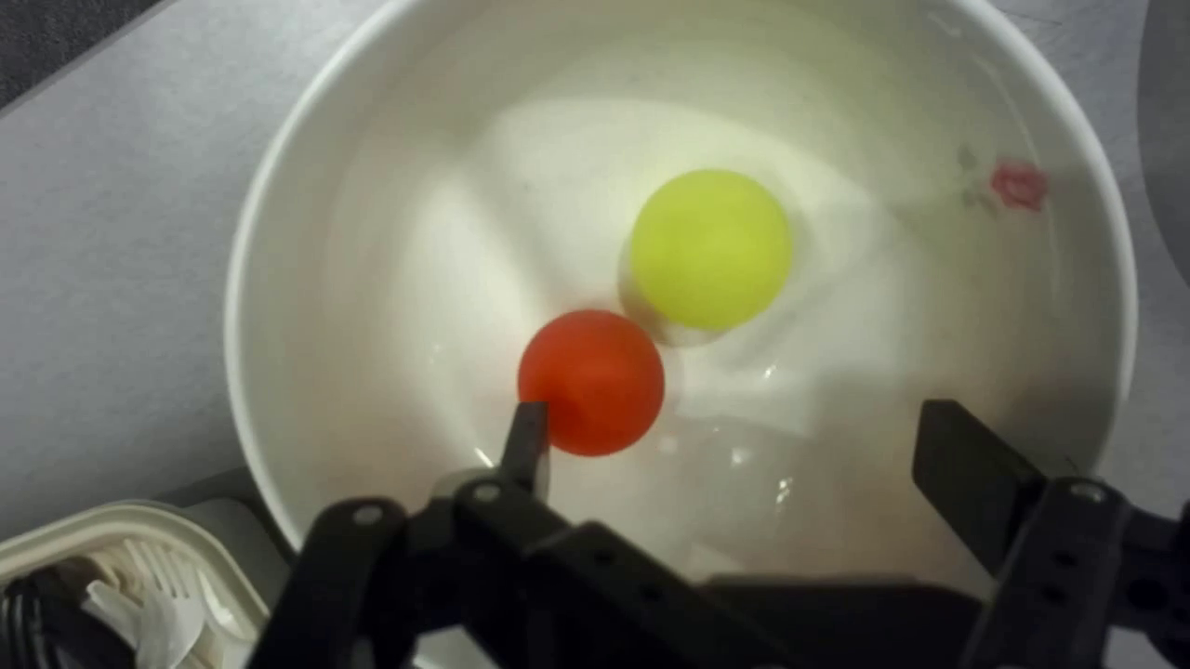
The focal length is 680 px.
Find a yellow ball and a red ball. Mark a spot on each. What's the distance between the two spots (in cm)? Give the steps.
Yellow ball: pixel (710, 249), depth ~ 16.8 cm
Red ball: pixel (595, 376), depth ~ 16.2 cm
Difference in the image plane ~ 4.2 cm
Depth difference = 16.8 - 16.2 = 0.6 cm
Total distance = sqrt(difference in the image plane**2 + depth difference**2) = sqrt(4.2**2 + 0.6**2) = 4.2 cm
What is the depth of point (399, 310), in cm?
19.0
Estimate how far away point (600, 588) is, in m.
0.086
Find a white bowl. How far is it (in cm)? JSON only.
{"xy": [243, 308], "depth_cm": 14.7}
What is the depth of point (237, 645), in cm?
25.1
